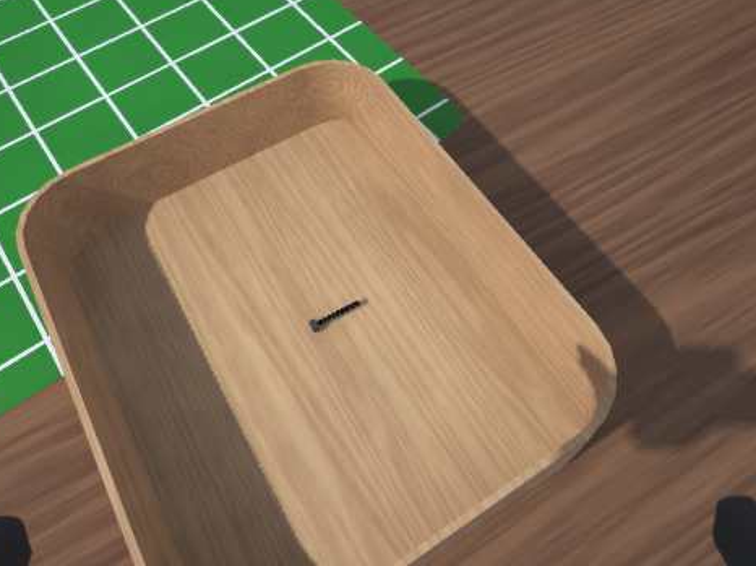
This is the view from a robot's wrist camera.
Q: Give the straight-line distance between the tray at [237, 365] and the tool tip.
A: Around 19cm to the tray at [237, 365].
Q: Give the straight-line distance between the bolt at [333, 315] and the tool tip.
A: Around 18cm to the bolt at [333, 315].
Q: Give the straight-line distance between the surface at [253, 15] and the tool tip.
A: Around 36cm to the surface at [253, 15].
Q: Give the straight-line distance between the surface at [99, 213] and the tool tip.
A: Around 26cm to the surface at [99, 213].
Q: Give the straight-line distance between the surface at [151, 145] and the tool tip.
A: Around 24cm to the surface at [151, 145].
